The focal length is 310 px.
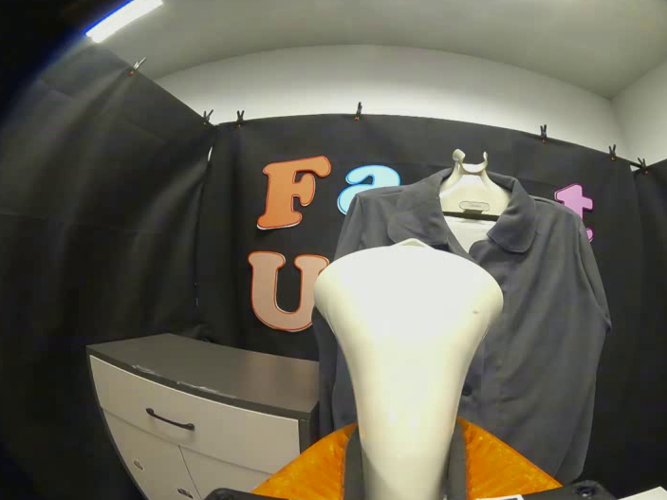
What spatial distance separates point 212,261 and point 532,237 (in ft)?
4.003

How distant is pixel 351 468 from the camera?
8.3cm

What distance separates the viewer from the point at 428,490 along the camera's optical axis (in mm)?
79

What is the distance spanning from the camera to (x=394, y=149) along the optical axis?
1247 millimetres

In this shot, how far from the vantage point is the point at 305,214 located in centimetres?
123.7

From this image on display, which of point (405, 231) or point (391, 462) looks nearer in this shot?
point (391, 462)

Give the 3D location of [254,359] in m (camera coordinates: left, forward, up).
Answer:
(0.208, 0.715, -0.298)

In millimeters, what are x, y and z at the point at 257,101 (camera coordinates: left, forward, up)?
(466, 1512, 944)

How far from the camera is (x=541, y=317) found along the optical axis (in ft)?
1.262

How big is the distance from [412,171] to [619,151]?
122.3 centimetres

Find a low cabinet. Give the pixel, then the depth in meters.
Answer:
(207,412), 0.449 meters

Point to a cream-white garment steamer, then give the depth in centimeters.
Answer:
(406,368), 11.5 centimeters

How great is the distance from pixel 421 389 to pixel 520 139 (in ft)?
4.818

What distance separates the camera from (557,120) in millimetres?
1327

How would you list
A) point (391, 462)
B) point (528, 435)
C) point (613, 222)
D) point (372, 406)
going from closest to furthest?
1. point (391, 462)
2. point (372, 406)
3. point (528, 435)
4. point (613, 222)

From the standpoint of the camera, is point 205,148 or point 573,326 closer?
point 573,326

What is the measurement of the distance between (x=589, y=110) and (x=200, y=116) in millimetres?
2337

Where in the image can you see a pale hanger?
(472, 189)

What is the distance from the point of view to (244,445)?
1.381ft

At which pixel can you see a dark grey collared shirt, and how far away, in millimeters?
[541,322], 382 millimeters

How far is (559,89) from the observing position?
142.9 cm
